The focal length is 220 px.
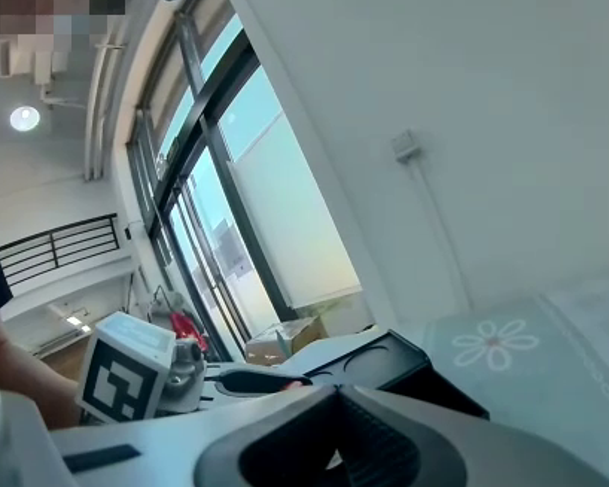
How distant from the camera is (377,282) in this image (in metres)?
0.803

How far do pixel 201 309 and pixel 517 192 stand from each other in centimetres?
309.4

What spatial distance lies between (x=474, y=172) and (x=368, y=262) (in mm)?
473

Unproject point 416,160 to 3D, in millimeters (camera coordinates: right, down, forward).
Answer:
(346, -278, 656)

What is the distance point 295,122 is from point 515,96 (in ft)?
2.567

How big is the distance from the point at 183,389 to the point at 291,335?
3.410ft

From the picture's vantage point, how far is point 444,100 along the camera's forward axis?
22.09 inches

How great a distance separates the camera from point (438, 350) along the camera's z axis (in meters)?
0.340

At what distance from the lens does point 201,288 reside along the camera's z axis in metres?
2.624

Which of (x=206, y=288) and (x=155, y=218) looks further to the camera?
(x=155, y=218)

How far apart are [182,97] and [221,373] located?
3107 millimetres

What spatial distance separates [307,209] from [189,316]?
86.59 inches

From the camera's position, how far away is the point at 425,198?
2.160ft

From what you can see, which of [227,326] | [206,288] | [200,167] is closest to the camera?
[200,167]

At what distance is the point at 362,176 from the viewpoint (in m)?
0.788

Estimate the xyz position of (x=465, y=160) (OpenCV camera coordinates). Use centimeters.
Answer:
(46.3, -26.7, 55.7)

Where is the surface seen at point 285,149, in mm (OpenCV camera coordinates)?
(-131, -592, 1414)

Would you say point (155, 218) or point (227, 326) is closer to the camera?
point (227, 326)

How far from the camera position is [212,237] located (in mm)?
2199

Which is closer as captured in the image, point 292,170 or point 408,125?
point 408,125

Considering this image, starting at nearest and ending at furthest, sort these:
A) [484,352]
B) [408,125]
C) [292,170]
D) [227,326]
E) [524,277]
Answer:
1. [484,352]
2. [524,277]
3. [408,125]
4. [292,170]
5. [227,326]

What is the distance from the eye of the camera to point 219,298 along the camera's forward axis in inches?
90.50

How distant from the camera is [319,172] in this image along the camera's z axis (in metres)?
0.878
